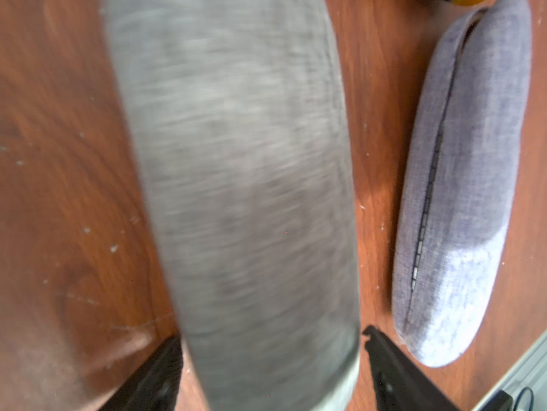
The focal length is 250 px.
Moving forward 1 cm along where it's aimed, does the hand stay short of the lilac eyeglass case at (465, 183)?
yes
sideways + vertical offset from gripper axis to the grey eyeglass case at (235, 165)
Use centimetres.
left 1.1 cm, then up 6.6 cm
The lilac eyeglass case at (465, 183) sideways from the fingers: how far? Use centimetres.
right 7.4 cm
From the hand camera, give the lilac eyeglass case at (465, 183)'s vertical offset from the gripper centerline. Use centimetres.
up 4.8 cm
